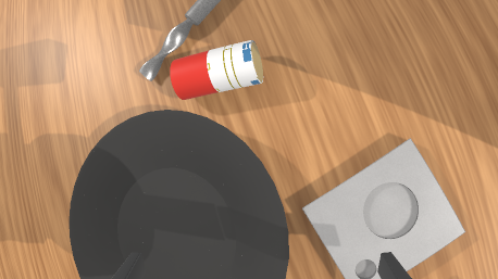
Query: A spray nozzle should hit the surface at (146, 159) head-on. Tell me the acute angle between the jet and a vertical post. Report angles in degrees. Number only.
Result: 27
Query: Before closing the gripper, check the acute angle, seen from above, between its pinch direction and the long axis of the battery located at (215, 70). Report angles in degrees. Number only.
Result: 7
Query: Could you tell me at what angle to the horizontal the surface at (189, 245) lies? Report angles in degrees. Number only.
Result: 0
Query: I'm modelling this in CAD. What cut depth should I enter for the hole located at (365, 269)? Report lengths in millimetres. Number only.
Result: 5
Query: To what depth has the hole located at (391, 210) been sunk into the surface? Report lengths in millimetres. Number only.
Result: 3
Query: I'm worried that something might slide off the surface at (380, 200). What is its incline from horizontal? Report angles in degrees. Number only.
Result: 0
